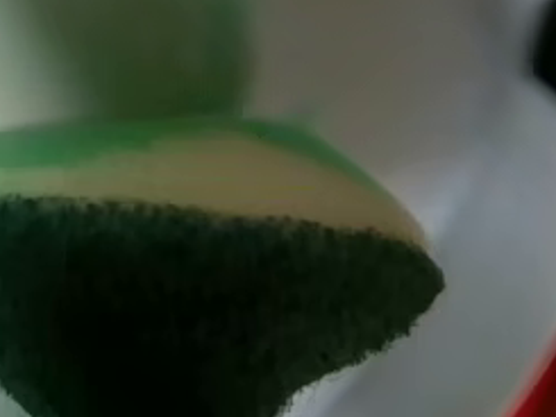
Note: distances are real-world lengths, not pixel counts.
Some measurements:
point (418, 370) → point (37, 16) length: 12 cm
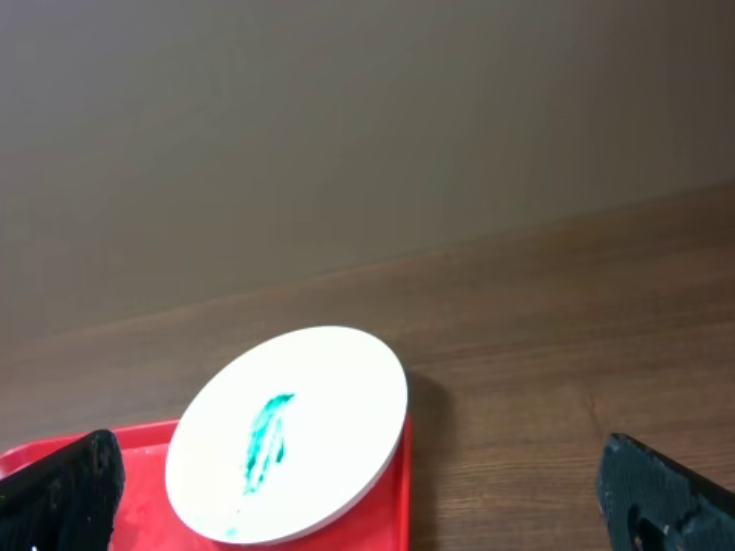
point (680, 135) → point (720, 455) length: 40 cm
